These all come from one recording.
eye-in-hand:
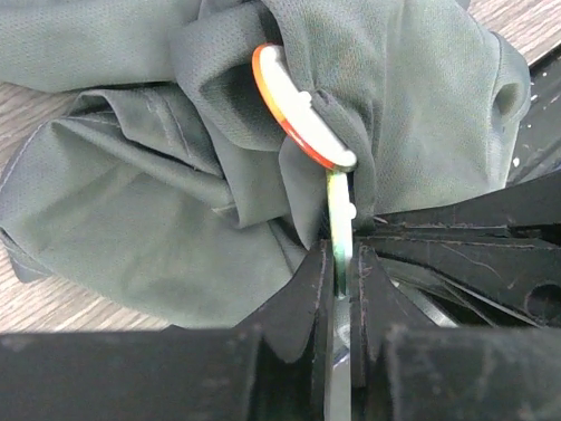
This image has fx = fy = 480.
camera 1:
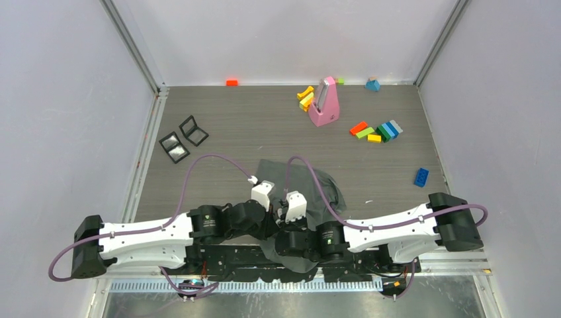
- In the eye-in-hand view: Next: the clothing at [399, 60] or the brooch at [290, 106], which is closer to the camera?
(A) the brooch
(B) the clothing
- (A)
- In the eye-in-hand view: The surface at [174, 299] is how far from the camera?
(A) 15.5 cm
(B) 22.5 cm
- (B)
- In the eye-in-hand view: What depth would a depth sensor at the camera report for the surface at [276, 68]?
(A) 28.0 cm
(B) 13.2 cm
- (B)
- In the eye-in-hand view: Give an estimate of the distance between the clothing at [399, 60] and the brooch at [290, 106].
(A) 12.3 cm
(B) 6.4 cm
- (B)
